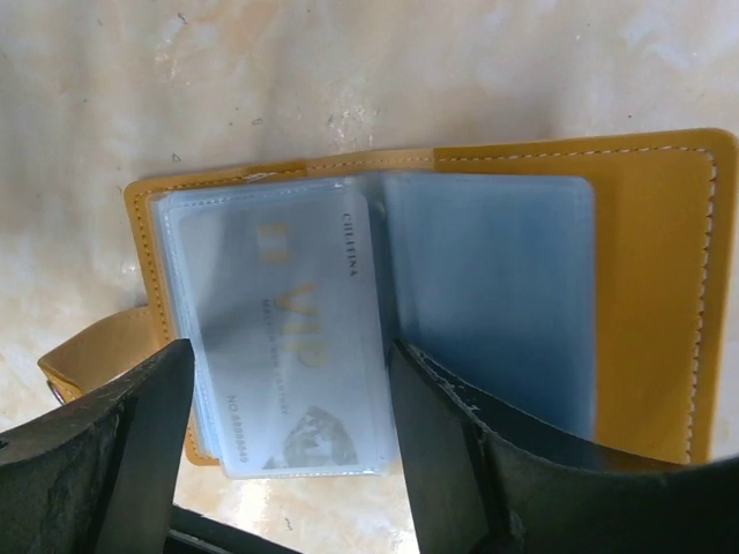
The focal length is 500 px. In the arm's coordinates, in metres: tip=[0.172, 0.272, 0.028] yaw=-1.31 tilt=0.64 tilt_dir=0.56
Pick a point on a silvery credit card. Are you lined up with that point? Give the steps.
Silvery credit card: at (274, 299)
Going straight down, the gripper lands at: (290, 349)
Offset right in the image ~ -0.003 m
Offset up in the image ~ 0.017 m
Image right, in the arm's axes = (cos(yaw), sin(yaw)) = (cos(-1.31), sin(-1.31)) = (0.258, -0.966)
Image up, in the arm's axes = (-sin(yaw), cos(yaw)) = (0.966, 0.258)
Move = offset right * image right + offset up * image up = -0.003 * (0.258, -0.966) + 0.017 * (0.966, 0.258) = (0.016, 0.007) m
New position = tip + move = (0.172, 0.272) + (0.016, 0.007) = (0.188, 0.279) m
Length of the move = sqrt(0.016**2 + 0.007**2) = 0.017 m
Lined up (within 0.02 m)? 0.017 < 0.02, so yes
